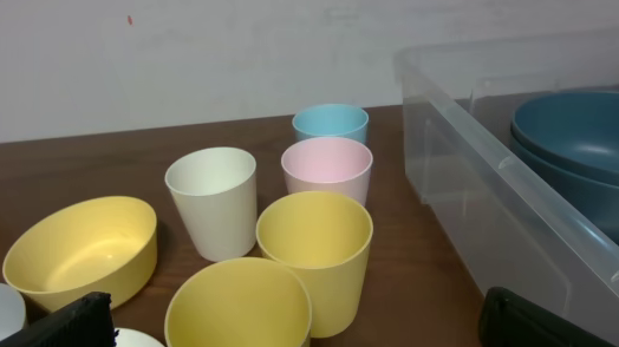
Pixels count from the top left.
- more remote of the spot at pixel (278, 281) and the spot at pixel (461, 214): the spot at pixel (461, 214)
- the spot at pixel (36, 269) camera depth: 12 in
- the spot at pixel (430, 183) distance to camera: 14 in
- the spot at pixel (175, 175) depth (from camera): 13 in
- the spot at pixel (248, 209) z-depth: 13 in
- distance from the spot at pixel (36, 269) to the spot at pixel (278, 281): 9 in
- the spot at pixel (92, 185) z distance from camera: 18 in
